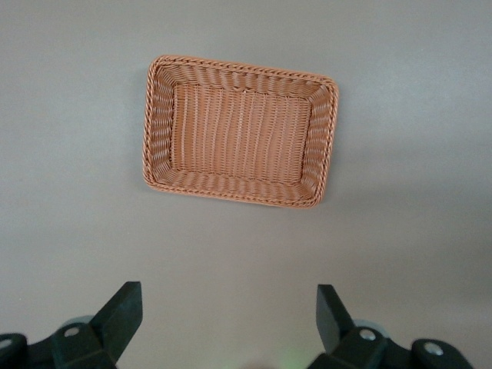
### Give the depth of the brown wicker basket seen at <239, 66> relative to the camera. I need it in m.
around 0.526m

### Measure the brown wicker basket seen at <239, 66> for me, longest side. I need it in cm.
around 34.5cm

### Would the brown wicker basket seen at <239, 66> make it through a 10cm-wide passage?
no

